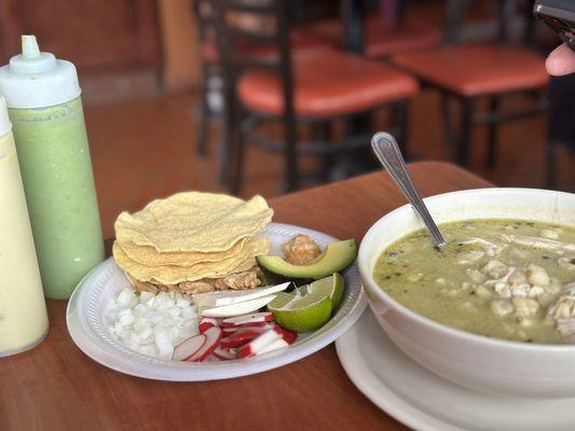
Length of the fried corn tortilla at pixel (193, 222)? Answer in mm. No need to be exact. Number only.
Answer: 134
If you measured straight from the fried corn tortilla at pixel (193, 222) to the avocado half at pixel (315, 266) with a ruler, what would you get? Answer in mm. No need to be exact. Number only.
Answer: 116
